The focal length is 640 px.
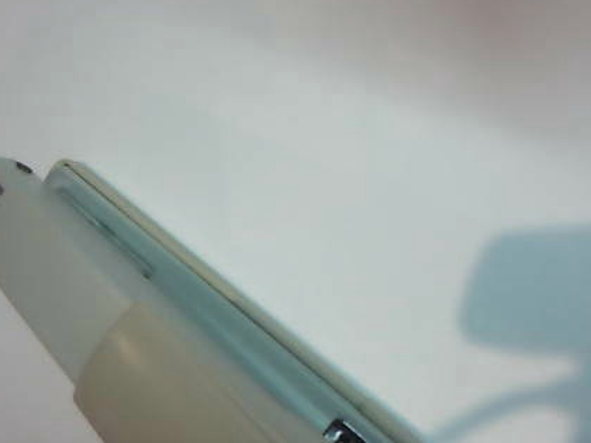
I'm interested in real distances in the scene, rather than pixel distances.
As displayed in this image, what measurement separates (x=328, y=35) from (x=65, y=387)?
0.403ft

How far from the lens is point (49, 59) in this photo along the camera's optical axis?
0.220 meters

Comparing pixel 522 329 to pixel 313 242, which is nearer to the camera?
pixel 522 329

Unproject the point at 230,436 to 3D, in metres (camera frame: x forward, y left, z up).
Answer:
(0.108, 0.011, -0.037)

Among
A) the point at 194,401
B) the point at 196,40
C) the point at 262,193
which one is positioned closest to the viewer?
the point at 194,401

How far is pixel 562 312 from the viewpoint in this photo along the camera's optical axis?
130mm

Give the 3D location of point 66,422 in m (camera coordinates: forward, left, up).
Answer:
(0.179, 0.065, -0.057)

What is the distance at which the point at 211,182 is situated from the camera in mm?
177

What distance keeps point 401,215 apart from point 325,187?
0.022 metres

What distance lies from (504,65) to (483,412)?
3.03 inches

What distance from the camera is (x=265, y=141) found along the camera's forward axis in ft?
0.565

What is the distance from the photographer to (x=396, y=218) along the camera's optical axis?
0.494 ft

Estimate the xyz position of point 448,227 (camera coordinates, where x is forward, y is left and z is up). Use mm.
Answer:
(144, -34, -1)

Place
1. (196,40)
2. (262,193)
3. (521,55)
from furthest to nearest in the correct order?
(196,40) → (262,193) → (521,55)

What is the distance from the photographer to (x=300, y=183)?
164 mm

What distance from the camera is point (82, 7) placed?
0.717 feet

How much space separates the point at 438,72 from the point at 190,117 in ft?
0.235

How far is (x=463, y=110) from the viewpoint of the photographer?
15.0 centimetres

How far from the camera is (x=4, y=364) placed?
0.195 m

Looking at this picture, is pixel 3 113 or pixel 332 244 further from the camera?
pixel 3 113

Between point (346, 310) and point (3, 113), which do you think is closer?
point (346, 310)

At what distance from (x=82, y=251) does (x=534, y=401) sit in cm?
11.3
